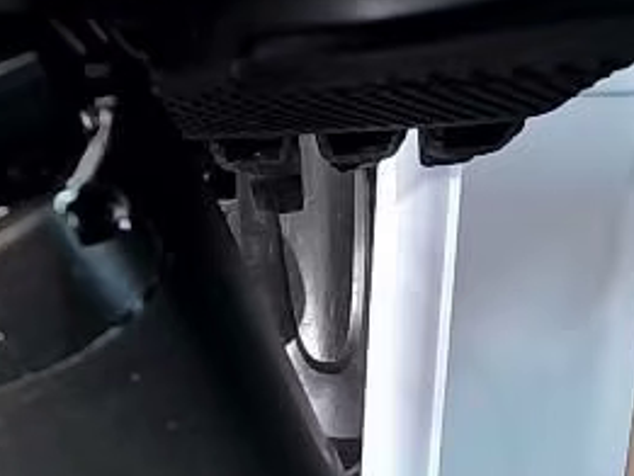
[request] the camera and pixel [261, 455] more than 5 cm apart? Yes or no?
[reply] yes
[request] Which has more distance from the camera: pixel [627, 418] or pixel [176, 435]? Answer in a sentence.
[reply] Pixel [627, 418] is the more distant one.
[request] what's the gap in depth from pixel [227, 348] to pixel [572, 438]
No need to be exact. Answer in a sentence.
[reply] My estimate is 40 cm.
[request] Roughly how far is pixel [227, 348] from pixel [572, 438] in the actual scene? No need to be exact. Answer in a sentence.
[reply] They're about 46 cm apart.
